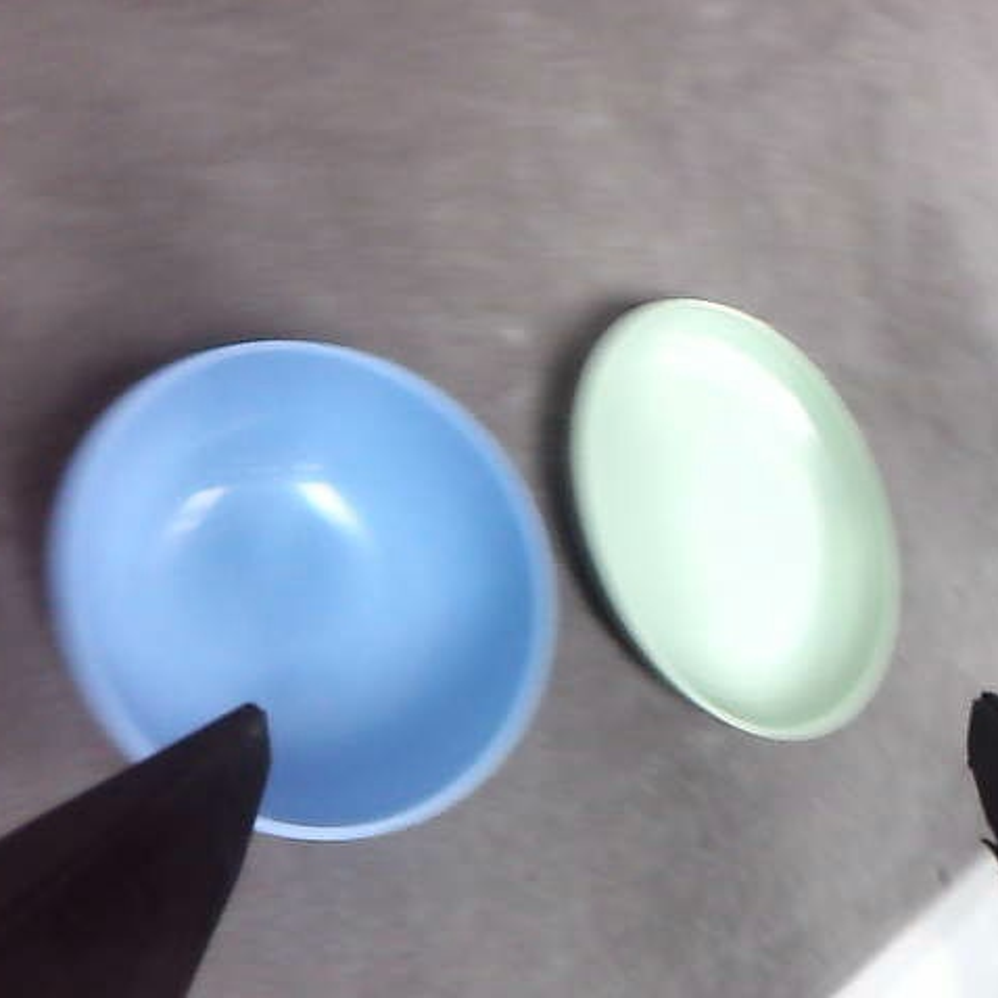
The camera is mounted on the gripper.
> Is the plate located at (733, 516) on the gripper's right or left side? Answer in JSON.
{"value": "right"}
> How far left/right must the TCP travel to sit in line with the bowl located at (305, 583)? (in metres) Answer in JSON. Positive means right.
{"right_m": -0.101}
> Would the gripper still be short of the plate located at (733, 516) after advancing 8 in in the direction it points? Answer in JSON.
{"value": true}
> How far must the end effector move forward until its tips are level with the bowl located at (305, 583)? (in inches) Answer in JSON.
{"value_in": 6.6}
